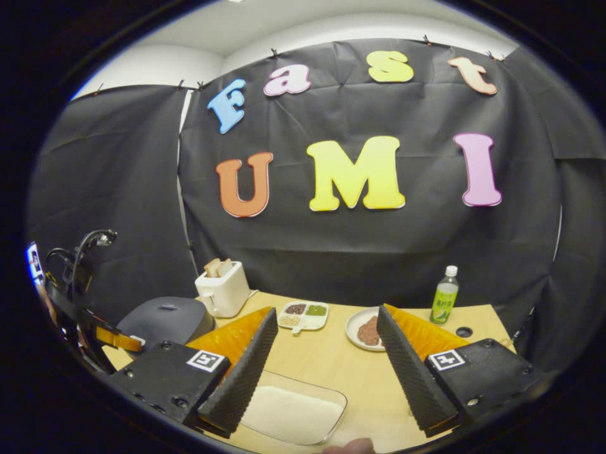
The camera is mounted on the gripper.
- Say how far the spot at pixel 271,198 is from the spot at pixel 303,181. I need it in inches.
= 6.2
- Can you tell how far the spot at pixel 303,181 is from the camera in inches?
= 30.9
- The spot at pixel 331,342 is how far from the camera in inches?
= 18.7
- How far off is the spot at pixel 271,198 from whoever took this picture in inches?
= 32.7
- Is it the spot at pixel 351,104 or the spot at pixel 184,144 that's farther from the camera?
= spot at pixel 184,144
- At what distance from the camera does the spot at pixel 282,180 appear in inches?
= 31.6
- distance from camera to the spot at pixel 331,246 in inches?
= 30.3
